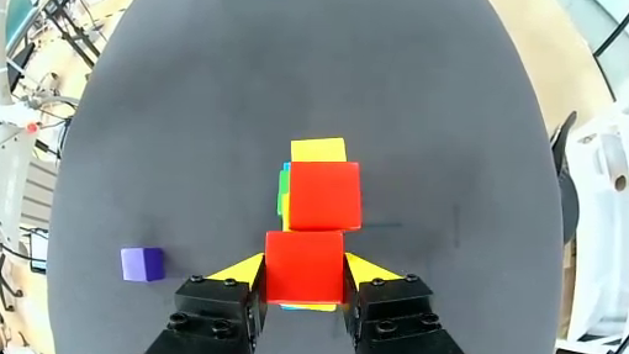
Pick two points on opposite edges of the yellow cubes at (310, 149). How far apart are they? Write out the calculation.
Real size ≈ 3.0 cm
Opposite edges: (291, 149), (345, 149)
Size in the image = 345 - 291 = 54 px
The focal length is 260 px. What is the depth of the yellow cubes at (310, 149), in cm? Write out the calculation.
Depth = focal length × real size / size in the image = 260 × 3.0 / 54 = 14.4 cm
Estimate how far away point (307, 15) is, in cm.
30.2
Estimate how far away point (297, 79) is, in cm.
26.7
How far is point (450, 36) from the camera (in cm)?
29.6
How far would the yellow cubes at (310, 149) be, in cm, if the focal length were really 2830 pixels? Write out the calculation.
Depth = focal length × real size / size in the image = 2830 × 3.0 / 54 = 157.2 cm
